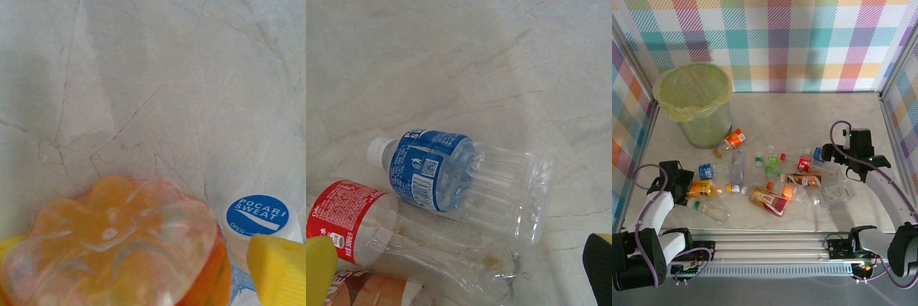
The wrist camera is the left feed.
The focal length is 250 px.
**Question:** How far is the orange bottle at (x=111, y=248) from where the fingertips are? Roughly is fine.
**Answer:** 1 in

